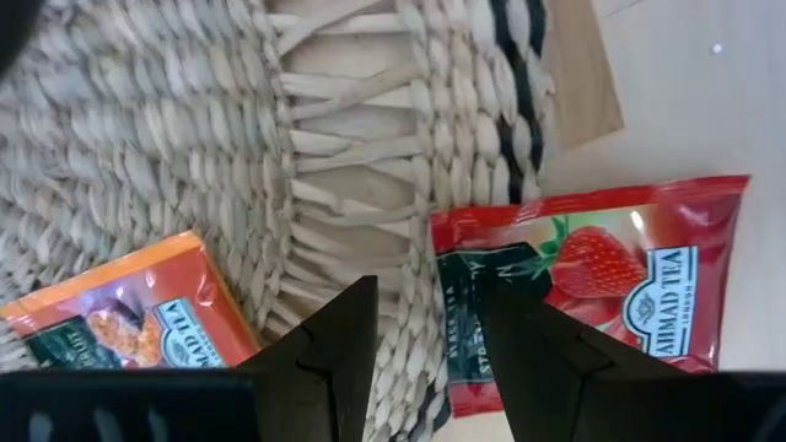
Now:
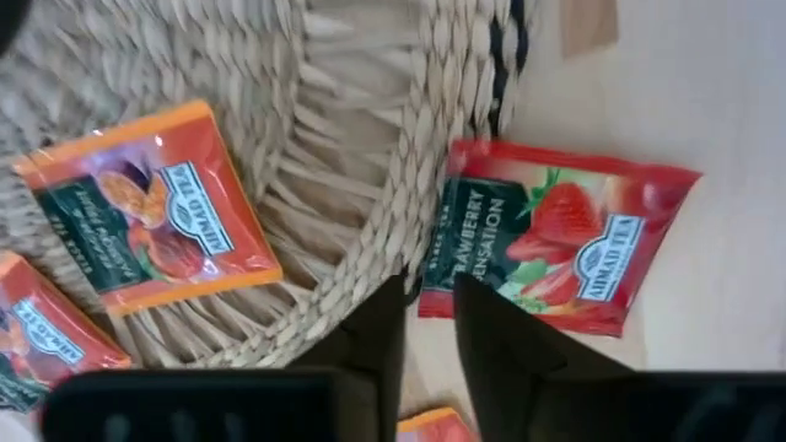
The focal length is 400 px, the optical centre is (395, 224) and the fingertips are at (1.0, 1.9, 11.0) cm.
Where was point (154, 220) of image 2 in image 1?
[148, 359]
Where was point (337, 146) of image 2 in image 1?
[341, 263]
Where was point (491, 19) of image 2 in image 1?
[498, 118]
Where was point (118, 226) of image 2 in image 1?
[111, 366]
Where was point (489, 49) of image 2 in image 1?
[499, 149]
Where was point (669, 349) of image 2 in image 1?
out of view
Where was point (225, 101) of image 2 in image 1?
[216, 227]
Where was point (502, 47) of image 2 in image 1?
[514, 145]
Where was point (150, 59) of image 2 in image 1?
[136, 193]
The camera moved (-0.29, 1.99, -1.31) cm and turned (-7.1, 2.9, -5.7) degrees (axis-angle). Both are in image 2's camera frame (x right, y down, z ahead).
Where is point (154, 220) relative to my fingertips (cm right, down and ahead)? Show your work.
Same point in image 1: (148, 359)
Lens distortion: small
Corrected for the turn = (148, 359) rotated by (7.1, -2.9, 5.7) degrees = (117, 283)
Shift in y = 283 - 220 = 63 px
Pixels from centre = 283 - 224 = 59 px
Depth = (focal length × move down - pixels from centre × move ahead) / shift = (400 × 1.99 - 59 × (-1.31)) / 63 = (796 - (-77.29)) / 63 = 873.29 / 63 = 13.9 cm
Right of the camera = (x - centre x) × depth / focal length = (154 - 395) × 13.9 / 400 = -8.4 cm
Down from the camera = (y - centre y) × depth / focal length = (220 - 224) × 13.9 / 400 = -0.1 cm
Offset = (right, down, depth) - fingertips = (-8.4, -0.1, 13.9) - (1.0, 1.9, 11.0) = (-9.4, -2.0, 2.9) cm
Between the fingers? no
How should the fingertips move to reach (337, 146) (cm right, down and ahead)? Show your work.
Same point in image 1: (341, 263)
Lens distortion: small
Corrected for the turn = (341, 263) rotated by (7.1, -2.9, 5.7) degrees = (319, 207)
Shift in y = 207 - 146 = 61 px
Pixels from centre = 207 - 224 = -17 px
Depth = (focal length × move down - pixels from centre × move ahead) / shift = (400 × 1.99 - (-17) × (-1.31)) / 61 = (796 - 22.27) / 61 = 773.73 / 61 = 12.7 cm
Right of the camera = (x - centre x) × depth / focal length = (337 - 395) × 12.7 / 400 = -1.8 cm
Down from the camera = (y - centre y) × depth / focal length = (146 - 224) × 12.7 / 400 = -2.5 cm
Offset = (right, down, depth) - fingertips = (-1.8, -2.5, 12.7) - (1.0, 1.9, 11.0) = (-2.8, -4.4, 1.7) cm
Between the fingers? no
